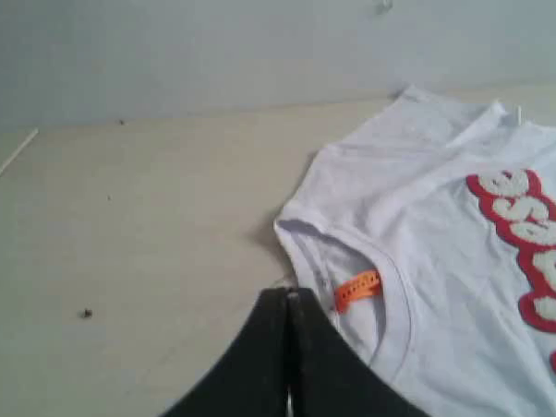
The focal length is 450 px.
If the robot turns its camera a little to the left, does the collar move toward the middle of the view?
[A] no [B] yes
A

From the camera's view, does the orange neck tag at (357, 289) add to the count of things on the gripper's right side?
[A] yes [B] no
A

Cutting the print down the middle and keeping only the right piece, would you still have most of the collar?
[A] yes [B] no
A

